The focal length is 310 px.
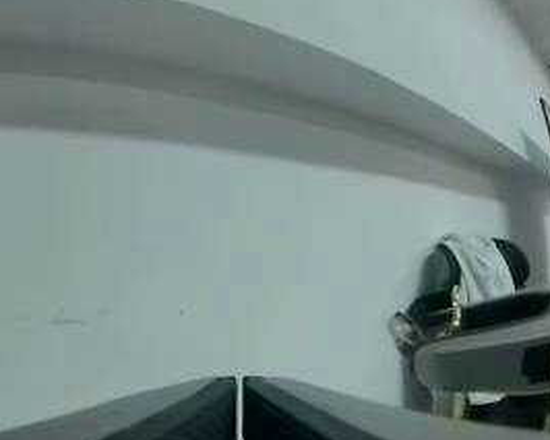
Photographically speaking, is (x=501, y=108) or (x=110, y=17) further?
(x=501, y=108)

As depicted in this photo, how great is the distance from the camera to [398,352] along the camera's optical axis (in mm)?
783

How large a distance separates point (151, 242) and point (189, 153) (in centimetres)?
16.9

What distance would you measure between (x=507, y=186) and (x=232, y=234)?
1599 mm

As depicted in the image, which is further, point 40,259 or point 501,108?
point 501,108

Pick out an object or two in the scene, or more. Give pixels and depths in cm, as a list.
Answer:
- white wall (87, 209): 41.6 cm

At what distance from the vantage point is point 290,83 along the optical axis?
2.040 ft

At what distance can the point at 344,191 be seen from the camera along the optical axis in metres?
0.727

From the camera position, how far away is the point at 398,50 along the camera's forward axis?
65.3cm

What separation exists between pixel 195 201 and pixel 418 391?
0.840 metres

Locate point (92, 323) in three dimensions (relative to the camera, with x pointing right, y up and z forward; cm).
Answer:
(-26.6, -15.5, 39.9)

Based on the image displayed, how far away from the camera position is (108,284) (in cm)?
42.1

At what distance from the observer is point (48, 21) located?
1.127 ft

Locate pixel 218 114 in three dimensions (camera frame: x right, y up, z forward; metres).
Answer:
(-0.105, 0.200, 0.563)

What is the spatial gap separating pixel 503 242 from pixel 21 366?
4.027 feet

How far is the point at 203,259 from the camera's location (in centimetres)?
51.3

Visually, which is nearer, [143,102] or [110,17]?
[110,17]

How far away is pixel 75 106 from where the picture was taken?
0.418m
